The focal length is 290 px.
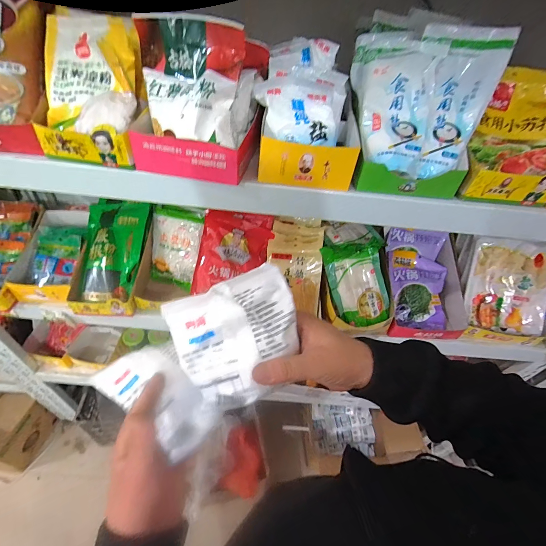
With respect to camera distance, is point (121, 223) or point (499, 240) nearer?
point (121, 223)

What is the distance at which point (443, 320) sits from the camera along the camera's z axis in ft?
2.652

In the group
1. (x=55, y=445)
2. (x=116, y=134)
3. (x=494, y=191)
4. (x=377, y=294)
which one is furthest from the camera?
(x=55, y=445)

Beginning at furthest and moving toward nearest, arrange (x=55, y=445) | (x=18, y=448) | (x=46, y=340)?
(x=55, y=445) → (x=18, y=448) → (x=46, y=340)

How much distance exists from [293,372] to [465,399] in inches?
9.03

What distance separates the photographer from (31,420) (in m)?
1.229

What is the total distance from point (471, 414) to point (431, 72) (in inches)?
18.02

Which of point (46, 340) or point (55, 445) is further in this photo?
point (55, 445)

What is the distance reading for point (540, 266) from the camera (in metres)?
0.808

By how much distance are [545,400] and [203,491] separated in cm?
109.8

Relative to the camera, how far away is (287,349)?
0.270 meters

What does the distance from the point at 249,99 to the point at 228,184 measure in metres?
0.141

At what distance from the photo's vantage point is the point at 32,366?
0.979 m

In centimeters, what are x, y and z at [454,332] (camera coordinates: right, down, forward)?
(47.5, 15.5, 75.7)

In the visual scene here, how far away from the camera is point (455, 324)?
784mm

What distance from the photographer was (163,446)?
0.975 feet

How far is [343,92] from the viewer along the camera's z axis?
450 mm

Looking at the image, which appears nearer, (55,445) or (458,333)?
(458,333)

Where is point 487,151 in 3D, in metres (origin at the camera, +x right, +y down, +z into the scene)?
(0.350, -0.198, 0.471)

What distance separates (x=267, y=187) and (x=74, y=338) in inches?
39.63

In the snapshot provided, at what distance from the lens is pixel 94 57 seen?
418mm

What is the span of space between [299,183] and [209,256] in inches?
12.40

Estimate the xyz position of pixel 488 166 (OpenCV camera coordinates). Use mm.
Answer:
(343, -169, 460)
